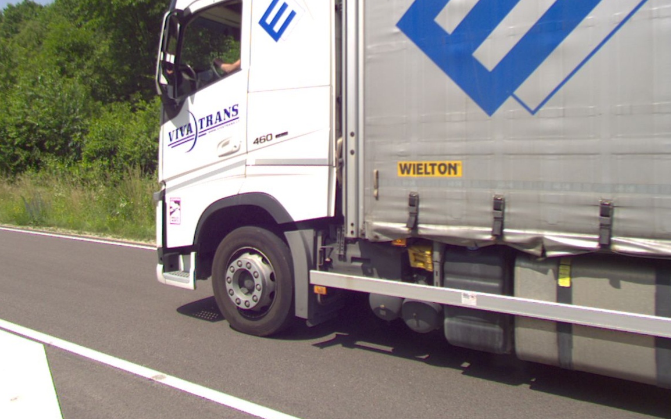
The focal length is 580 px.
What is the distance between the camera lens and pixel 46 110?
800 inches

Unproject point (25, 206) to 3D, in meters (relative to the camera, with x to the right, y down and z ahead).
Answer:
(-7.92, -0.05, 14.28)

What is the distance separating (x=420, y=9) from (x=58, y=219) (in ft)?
42.1

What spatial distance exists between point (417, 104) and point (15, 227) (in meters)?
12.9

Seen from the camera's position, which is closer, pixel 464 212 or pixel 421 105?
pixel 464 212

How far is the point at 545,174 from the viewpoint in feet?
11.9

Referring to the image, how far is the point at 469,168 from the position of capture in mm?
3802

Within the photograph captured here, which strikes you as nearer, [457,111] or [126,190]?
[457,111]

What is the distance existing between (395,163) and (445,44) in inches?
40.9

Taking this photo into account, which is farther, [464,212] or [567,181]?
[464,212]

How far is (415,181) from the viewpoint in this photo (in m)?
4.10

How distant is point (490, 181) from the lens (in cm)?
381

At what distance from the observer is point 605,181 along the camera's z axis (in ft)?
11.4

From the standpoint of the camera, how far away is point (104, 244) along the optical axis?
33.7 feet

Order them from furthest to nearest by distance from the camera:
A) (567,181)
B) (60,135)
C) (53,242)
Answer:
(60,135) > (53,242) > (567,181)

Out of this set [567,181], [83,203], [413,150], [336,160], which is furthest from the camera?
[83,203]

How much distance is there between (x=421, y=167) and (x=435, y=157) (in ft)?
0.77

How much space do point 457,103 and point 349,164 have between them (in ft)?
3.98

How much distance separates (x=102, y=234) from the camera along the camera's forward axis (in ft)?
39.6

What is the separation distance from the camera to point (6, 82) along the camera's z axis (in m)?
23.7

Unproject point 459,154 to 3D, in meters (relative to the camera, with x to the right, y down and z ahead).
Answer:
(0.80, -0.35, 3.84)

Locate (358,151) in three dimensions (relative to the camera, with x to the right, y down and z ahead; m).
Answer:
(0.17, -0.41, 4.25)

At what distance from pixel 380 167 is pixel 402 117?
17.2 inches
